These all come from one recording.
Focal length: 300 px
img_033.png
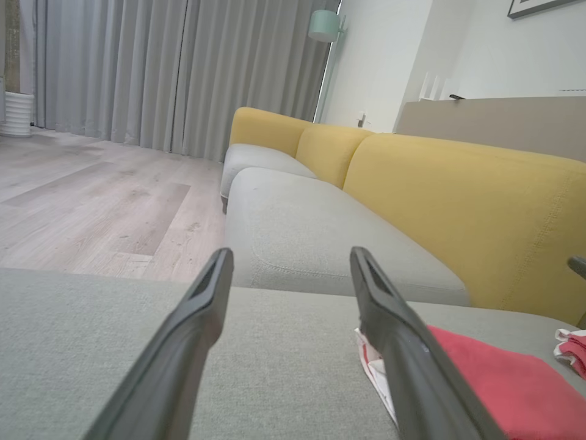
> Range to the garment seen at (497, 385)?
0.25 meters
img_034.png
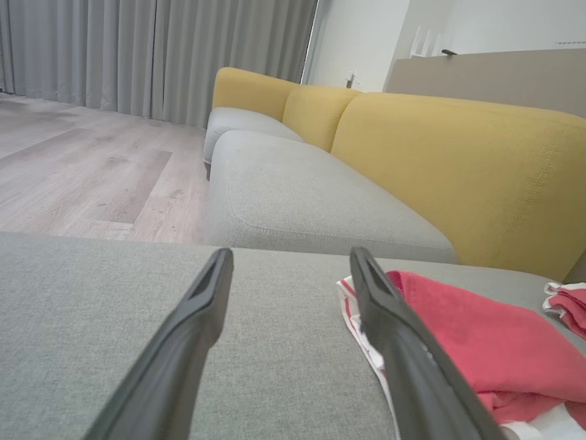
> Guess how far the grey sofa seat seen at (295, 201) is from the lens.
0.63 meters
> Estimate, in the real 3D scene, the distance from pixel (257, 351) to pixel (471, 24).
1.96 meters
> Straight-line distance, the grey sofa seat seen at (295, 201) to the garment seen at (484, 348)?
0.46 meters
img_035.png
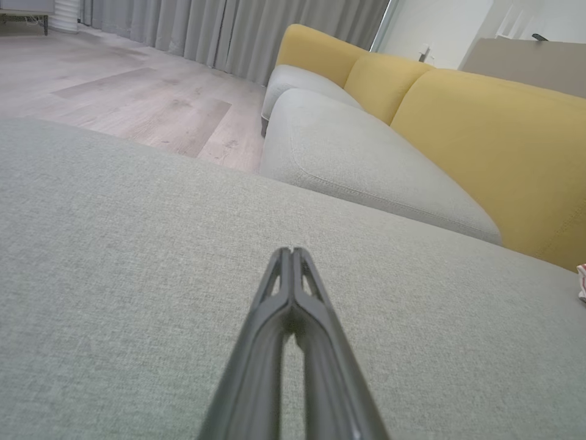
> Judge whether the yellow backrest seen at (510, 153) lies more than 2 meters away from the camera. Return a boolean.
false
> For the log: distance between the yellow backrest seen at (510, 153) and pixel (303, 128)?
0.56 meters
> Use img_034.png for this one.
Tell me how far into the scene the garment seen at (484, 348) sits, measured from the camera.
0.22 meters
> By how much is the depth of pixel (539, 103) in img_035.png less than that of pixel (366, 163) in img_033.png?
0.67 meters
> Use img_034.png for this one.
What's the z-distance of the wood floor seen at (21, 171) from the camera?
1.27 meters
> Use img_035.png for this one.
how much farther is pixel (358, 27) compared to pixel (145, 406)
3.03 meters
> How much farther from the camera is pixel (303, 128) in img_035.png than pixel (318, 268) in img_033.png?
0.21 meters
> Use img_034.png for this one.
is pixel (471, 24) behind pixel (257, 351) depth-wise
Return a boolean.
true
